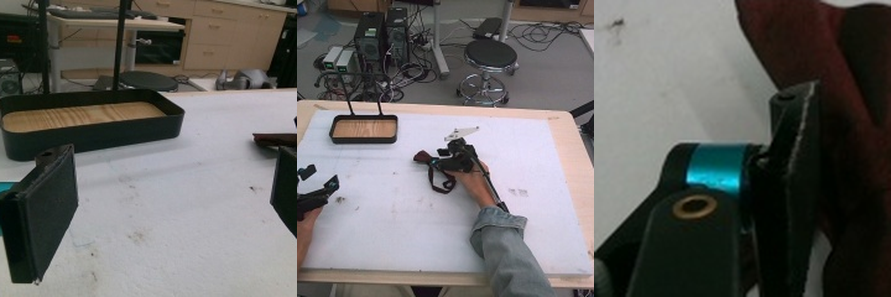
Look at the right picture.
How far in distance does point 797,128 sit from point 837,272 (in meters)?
0.03

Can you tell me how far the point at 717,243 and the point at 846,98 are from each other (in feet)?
0.22

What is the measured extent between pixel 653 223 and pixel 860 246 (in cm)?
4.4

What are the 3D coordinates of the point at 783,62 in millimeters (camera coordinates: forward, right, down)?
(137, 11, -24)

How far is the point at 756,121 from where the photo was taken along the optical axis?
144 millimetres

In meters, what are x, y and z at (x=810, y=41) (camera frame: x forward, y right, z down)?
(0.135, 0.019, -0.030)

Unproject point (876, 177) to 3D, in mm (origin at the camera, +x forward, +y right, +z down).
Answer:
(100, 28, 6)

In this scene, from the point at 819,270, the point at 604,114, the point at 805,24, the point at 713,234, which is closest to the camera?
the point at 713,234

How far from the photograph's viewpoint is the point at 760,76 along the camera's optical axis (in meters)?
0.15

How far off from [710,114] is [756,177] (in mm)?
82

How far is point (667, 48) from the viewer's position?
17.4 cm

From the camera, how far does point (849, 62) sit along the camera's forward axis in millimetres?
132

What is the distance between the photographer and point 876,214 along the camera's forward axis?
0.314ft

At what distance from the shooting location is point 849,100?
11.6 centimetres

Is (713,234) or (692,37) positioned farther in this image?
(692,37)

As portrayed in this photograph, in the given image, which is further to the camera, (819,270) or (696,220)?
(819,270)

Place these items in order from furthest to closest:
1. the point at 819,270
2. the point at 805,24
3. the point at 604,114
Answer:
the point at 604,114 > the point at 805,24 > the point at 819,270

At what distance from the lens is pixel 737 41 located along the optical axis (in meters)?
0.17

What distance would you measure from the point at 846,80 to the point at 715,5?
0.08 m

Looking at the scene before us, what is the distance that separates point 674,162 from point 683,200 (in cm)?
1.2

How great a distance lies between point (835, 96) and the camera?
119mm

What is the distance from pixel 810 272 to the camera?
3.99 inches

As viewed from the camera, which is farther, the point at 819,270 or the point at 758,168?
the point at 819,270
